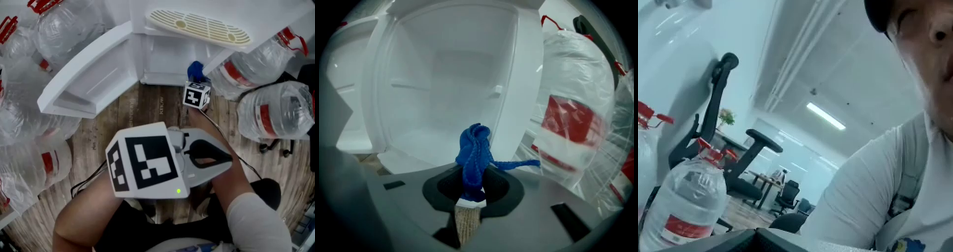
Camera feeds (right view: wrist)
> Farther one, the spot at (853,118) or the spot at (675,116)?
spot at (853,118)
> Farther one, the spot at (711,195) or the spot at (824,82)?
spot at (824,82)
> Farther one, the spot at (705,103) or the spot at (649,100)?
spot at (705,103)
> Let me check the distance from the spot at (705,103) to the spot at (853,118). (Unit: centimeters) Number only.
458.5
> What is the distance between the camera and the spot at (816,150) (centimeters)? Number only.
494.4
